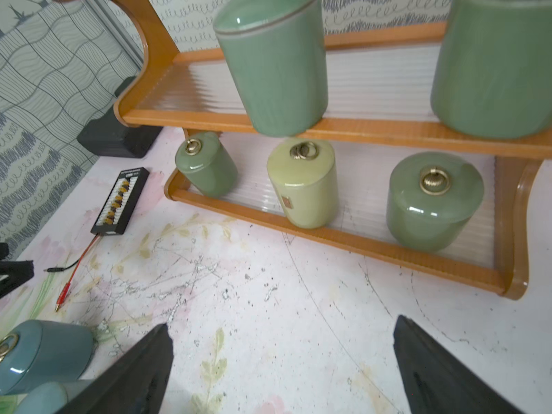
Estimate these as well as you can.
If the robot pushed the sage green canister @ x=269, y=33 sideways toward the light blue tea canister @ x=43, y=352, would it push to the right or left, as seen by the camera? Left
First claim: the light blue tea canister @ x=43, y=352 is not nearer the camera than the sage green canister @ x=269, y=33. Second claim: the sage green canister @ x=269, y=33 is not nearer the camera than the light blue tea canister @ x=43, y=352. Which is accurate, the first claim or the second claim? The first claim
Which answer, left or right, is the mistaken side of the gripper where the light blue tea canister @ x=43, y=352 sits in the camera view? Right
